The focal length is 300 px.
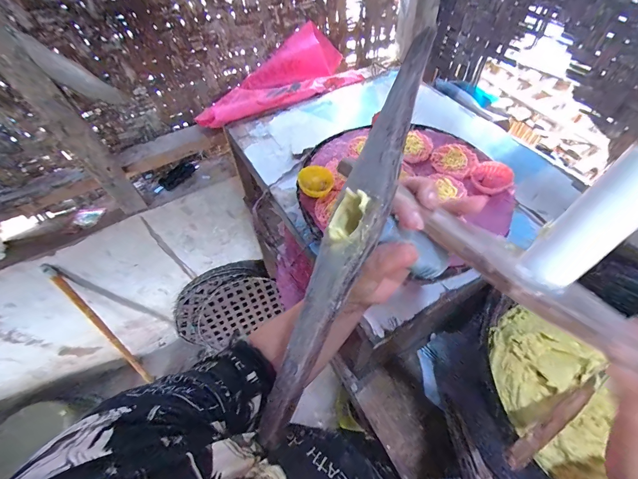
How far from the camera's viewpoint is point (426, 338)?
0.638m

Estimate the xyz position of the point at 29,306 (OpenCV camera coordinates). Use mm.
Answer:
(-834, 194, 862)

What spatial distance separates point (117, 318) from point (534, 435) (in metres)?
1.224

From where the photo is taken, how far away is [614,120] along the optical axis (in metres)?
0.668

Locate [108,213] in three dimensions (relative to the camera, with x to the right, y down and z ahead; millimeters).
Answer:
(-585, -73, 835)

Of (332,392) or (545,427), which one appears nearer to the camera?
(545,427)

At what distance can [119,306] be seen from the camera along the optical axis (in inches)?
41.32

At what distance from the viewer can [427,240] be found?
0.225m

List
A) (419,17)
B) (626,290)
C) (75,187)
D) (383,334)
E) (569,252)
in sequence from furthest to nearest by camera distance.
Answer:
(419,17) → (75,187) → (626,290) → (383,334) → (569,252)

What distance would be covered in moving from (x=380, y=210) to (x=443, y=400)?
546 mm

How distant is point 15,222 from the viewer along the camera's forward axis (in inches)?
30.93

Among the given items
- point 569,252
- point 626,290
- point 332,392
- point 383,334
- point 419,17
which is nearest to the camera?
point 569,252

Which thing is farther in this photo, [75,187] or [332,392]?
[332,392]

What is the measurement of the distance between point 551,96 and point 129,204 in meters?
1.315

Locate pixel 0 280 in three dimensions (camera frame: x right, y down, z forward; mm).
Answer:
(-809, 104, 761)

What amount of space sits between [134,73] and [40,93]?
212 millimetres

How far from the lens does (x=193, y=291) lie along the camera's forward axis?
1166mm

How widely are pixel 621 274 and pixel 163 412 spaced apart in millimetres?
756

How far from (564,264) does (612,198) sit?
0.044m

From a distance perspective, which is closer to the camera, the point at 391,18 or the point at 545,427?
the point at 545,427

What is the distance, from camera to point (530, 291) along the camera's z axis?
181 millimetres

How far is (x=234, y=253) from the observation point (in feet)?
3.885

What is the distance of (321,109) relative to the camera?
743mm
